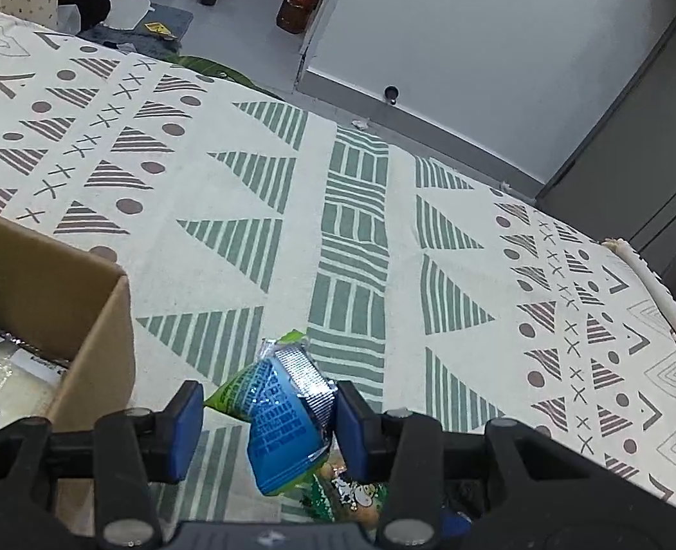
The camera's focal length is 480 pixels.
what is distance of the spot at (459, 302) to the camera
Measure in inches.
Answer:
Somewhere near 14.5 inches.
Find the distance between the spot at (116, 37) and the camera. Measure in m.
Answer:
Maybe 1.190 meters.
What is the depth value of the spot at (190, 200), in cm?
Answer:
Close to 32.3 centimeters.
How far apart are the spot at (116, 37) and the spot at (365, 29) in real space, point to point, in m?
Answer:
0.740 meters
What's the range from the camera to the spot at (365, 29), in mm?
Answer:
About 1251 millimeters from the camera.
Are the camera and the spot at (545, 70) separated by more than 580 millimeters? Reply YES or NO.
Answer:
YES
